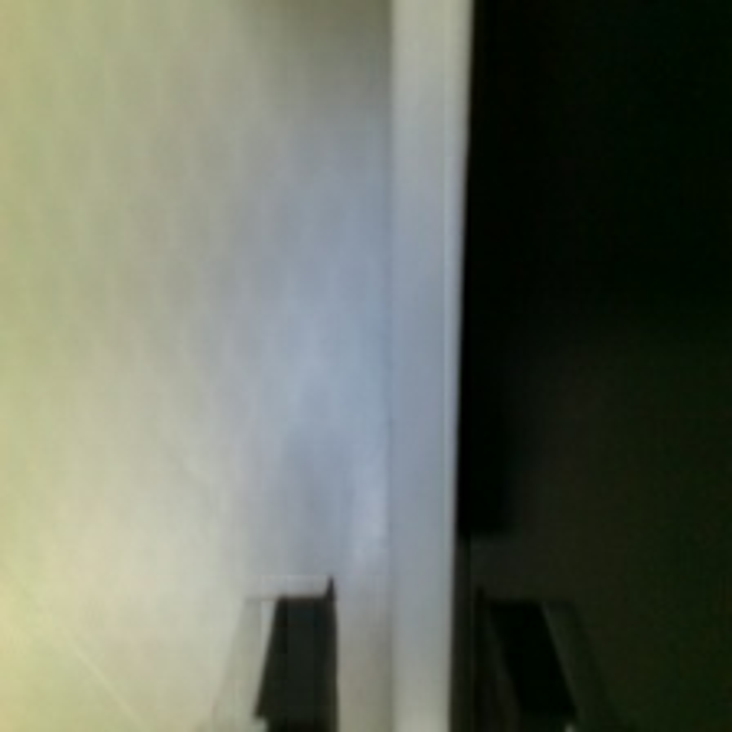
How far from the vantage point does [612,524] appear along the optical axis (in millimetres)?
102

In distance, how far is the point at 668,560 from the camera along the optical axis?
103 millimetres

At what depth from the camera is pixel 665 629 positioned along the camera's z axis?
0.106 meters

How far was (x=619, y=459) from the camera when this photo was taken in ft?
0.325

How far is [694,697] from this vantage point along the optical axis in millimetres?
109

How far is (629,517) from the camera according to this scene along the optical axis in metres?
0.101

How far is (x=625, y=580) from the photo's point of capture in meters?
0.104
